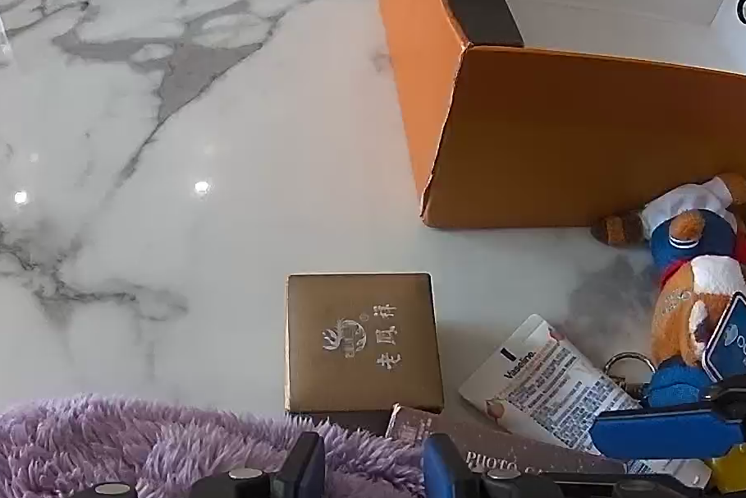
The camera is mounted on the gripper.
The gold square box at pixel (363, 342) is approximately 5.8 cm in width.
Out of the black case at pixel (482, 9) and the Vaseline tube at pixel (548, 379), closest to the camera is the Vaseline tube.
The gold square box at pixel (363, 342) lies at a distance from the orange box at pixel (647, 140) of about 16.3 cm.
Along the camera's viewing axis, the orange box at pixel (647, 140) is 26.1 cm out.
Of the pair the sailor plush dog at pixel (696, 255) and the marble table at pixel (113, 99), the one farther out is the marble table.
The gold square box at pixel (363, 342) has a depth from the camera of 23.3 cm.
